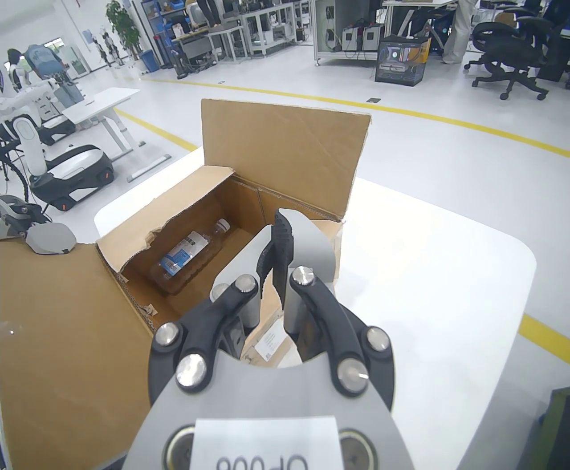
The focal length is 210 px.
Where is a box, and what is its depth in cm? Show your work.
Location: (402, 58)
Edge pixels: (378, 56), (425, 62)
Apparent size = sqrt((425 - 378)^2 + (62 - 56)^2) = 47 px
Actual size ≈ 49.4 cm
Distance = focal length * actual size / apparent size = 210 * 49.4 / 47 = 220.7 cm
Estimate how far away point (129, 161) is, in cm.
219.4
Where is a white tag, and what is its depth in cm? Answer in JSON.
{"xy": [294, 443], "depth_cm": 4.9}
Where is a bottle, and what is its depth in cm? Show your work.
Location: (197, 249)
Edge pixels: (158, 285), (225, 219)
Apparent size = sqrt((225 - 158)^2 + (285 - 219)^2) = 94 px
Actual size ≈ 18.2 cm
Distance = focal length * actual size / apparent size = 210 * 18.2 / 94 = 40.7 cm
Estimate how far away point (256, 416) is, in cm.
5.3
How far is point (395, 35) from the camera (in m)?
2.063
